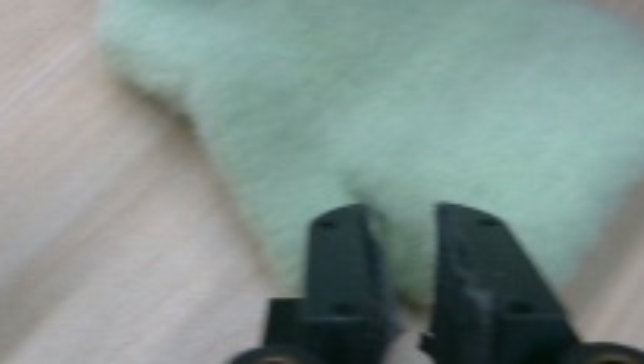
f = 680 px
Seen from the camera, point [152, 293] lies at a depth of 5.1 inches.
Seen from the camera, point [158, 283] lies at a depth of 5.1 inches.
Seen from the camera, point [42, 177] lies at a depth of 5.6 inches.
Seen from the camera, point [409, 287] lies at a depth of 4.3 inches.
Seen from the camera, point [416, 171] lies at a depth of 4.3 inches.
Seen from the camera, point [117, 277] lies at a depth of 5.2 inches.
